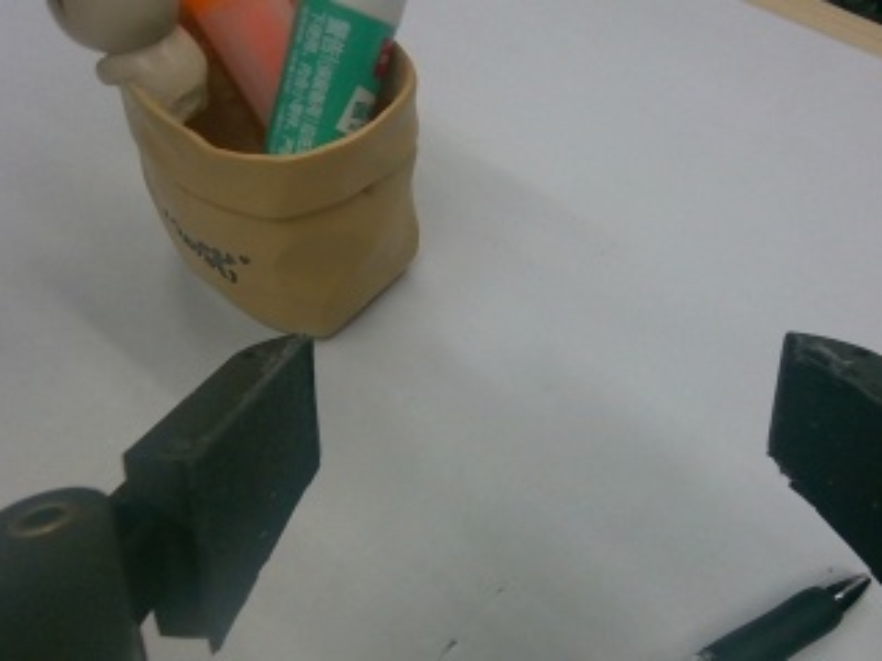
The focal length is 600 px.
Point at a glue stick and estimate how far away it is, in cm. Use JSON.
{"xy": [343, 37], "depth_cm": 14.5}
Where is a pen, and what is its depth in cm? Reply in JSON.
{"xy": [797, 612], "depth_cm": 15.5}
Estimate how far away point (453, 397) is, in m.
0.191
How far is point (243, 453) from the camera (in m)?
0.073
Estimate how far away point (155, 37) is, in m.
0.140
